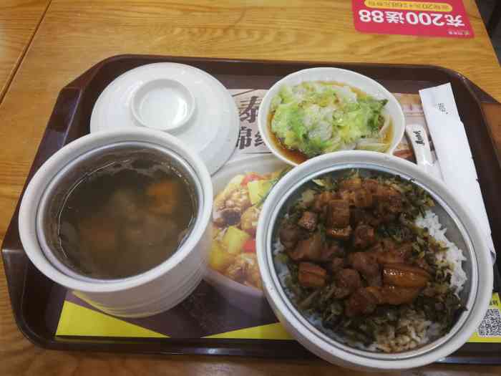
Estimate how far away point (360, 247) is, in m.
0.27
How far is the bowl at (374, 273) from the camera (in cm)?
30.6
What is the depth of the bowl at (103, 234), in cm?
30.5
